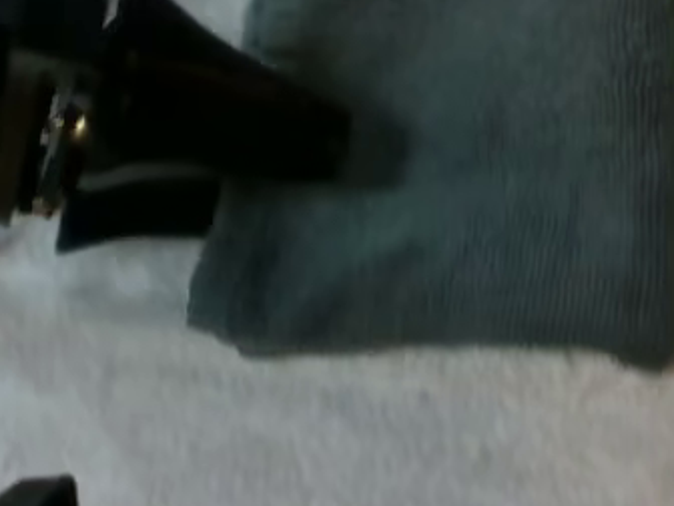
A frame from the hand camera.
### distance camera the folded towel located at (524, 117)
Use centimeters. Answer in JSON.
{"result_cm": 37.9}

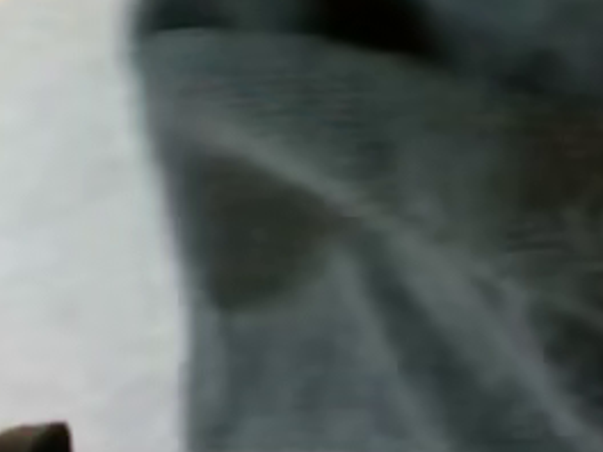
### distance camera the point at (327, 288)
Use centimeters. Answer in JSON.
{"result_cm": 27.5}

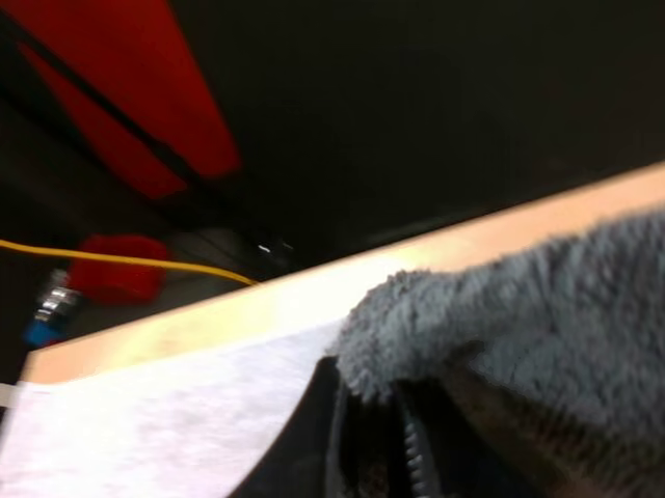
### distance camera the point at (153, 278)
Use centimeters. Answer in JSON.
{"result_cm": 116.5}

